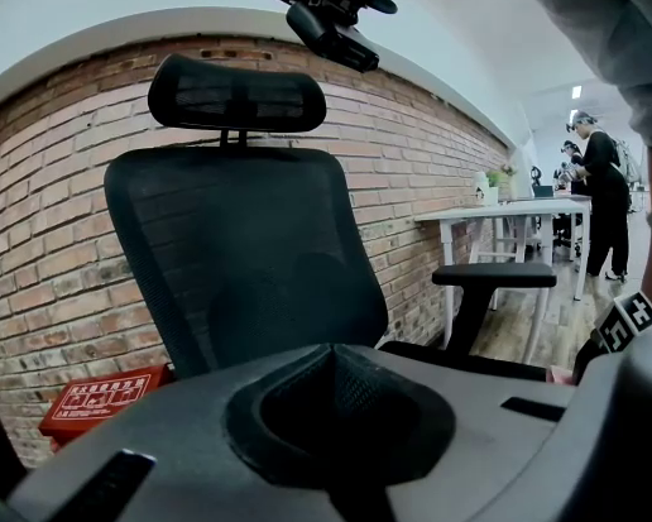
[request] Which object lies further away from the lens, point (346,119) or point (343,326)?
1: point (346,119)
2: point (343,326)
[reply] 1: point (346,119)
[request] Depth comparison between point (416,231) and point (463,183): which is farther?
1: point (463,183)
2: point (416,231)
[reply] 1: point (463,183)
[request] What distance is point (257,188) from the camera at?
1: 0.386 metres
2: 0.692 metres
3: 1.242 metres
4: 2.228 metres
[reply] 1: 0.386 metres
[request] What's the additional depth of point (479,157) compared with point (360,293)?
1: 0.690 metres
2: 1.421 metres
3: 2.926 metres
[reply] 1: 0.690 metres
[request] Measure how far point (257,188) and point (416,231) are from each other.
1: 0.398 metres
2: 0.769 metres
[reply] 2: 0.769 metres
